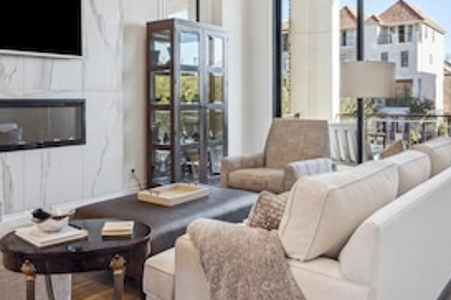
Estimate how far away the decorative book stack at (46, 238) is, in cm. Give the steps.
Edge pixels: (14, 233), (87, 233)
Real size ≈ 25.8 cm
Size in pixels = 87 − 14 = 73 px
Focal length ≈ 460 px
Depth = focal length × real size ÷ size in pixels = 460 × 25.8 ÷ 73 = 162.6 cm
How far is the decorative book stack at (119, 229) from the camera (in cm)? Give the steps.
Edge pixels: (101, 228), (134, 228)
Real size ≈ 12.3 cm
Size in pixels = 134 − 101 = 33 px
Depth = focal length × real size ÷ size in pixels = 460 × 12.3 ÷ 33 = 171.5 cm
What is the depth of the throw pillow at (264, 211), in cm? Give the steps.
Edge pixels: (246, 224), (290, 192)
Real size ≈ 21.8 cm
Size in pixels = √((290 − 246)² + (224 − 192)²) = 54 px
Depth = focal length × real size ÷ size in pixels = 460 × 21.8 ÷ 54 = 185.7 cm
